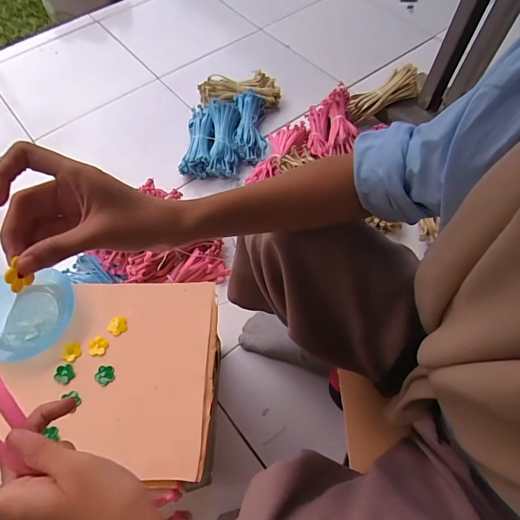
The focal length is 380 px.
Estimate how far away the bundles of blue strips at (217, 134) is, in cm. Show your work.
Edge pixels: (222, 99), (222, 178)
Physical span ≈ 19.8 cm
Apparent span = 178 - 99 = 79 px
Depth = focal length × physical span / apparent span = 380 × 19.8 / 79 = 95.2 cm
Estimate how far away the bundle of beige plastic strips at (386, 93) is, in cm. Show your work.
Edge pixels: (347, 110), (419, 76)
Physical span ≈ 20.4 cm
Apparent span = √((419 - 347)² + (110 - 76)²) = 80 px
Depth = focal length × physical span / apparent span = 380 × 20.4 / 80 = 96.9 cm
